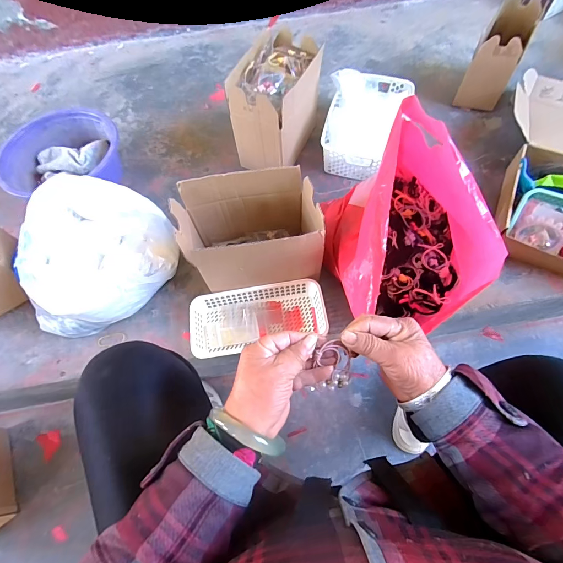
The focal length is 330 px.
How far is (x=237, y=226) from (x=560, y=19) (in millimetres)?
1429

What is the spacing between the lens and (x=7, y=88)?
109.0 cm

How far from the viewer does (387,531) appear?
0.24m

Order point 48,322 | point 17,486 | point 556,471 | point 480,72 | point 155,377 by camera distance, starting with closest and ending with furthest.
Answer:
point 556,471 < point 155,377 < point 48,322 < point 17,486 < point 480,72

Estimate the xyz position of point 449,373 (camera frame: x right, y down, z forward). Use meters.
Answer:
(0.162, 0.089, 0.317)

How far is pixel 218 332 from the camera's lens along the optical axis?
67.6 cm

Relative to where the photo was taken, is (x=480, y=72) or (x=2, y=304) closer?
(x=2, y=304)

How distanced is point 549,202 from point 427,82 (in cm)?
58.2

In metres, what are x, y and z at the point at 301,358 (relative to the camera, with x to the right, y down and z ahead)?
(0.019, 0.076, 0.322)

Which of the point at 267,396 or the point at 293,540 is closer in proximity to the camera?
the point at 293,540

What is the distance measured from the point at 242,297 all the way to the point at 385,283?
28.9 cm

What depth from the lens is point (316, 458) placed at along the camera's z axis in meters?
0.73

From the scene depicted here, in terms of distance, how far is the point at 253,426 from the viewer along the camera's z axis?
28.3cm

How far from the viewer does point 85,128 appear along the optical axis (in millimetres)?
879

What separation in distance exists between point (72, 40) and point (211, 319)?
47.36 inches

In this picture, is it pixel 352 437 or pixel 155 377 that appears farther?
pixel 352 437

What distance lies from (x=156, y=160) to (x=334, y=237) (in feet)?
1.84

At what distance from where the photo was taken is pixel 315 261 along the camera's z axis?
0.61m

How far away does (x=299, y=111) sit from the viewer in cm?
75.2

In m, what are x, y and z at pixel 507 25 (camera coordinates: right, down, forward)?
(0.608, -0.691, 0.881)

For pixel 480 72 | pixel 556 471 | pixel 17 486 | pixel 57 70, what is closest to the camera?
pixel 556 471

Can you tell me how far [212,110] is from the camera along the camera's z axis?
0.99m

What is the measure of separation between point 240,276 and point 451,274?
400 millimetres
